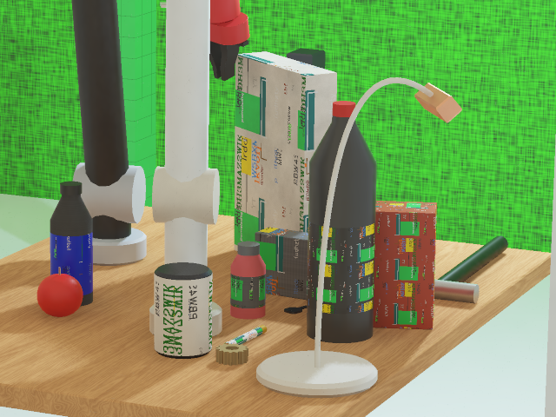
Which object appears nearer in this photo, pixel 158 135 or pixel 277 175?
pixel 277 175

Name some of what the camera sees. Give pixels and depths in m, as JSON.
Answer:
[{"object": "gear", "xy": [232, 354], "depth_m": 3.086}, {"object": "bottle", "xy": [248, 282], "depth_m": 3.283}]

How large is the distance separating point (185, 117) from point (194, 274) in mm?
207

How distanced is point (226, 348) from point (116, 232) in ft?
1.691

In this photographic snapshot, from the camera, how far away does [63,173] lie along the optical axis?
691.3 cm

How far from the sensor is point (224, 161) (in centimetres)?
670.8

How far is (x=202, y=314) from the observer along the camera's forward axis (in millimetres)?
3106

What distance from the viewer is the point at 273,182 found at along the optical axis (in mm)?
3538

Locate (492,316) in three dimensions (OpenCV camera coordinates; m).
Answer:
(0.300, 0.151, 3.415)

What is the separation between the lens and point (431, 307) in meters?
3.249

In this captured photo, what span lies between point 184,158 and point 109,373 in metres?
0.304

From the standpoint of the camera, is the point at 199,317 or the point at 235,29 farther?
the point at 235,29

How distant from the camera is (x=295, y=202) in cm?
348.9

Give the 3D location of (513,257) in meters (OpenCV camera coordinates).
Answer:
(0.352, 0.073, 3.639)

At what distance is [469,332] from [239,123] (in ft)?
1.687

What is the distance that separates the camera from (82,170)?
11.705 feet

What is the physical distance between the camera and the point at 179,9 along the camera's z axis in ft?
10.226

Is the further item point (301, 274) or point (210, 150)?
point (210, 150)
